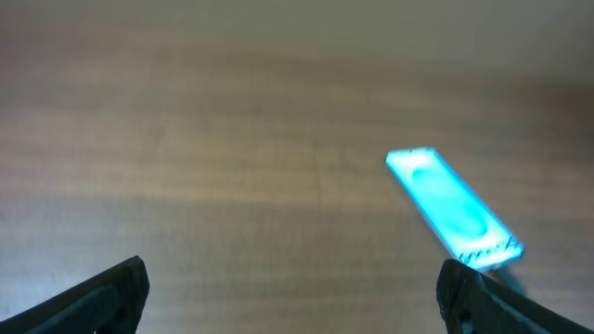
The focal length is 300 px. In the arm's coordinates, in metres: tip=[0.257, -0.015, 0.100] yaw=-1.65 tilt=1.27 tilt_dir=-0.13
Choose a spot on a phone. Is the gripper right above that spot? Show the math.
Phone: pixel (455, 209)
Where the gripper would land: below the image
Gap right in the image ≈ 0.177 m
Gap up in the image ≈ 0.139 m
Image right, in the arm's axes = (cos(yaw), sin(yaw)) = (cos(-1.65), sin(-1.65)) = (-0.079, -0.997)
Image up, in the arm's axes = (-sin(yaw), cos(yaw)) = (0.997, -0.079)
Move = gap right × image right + gap up × image up = 0.177 × (-0.079, -0.997) + 0.139 × (0.997, -0.079) = (0.125, -0.187) m
Target = tip + move = (0.257, -0.015) + (0.125, -0.187) = (0.382, -0.202) m
Distance to move = √(0.125² + (-0.187)²) = 0.225 m
Lined up (within 0.02 m)? 0.225 ≥ 0.02, so no
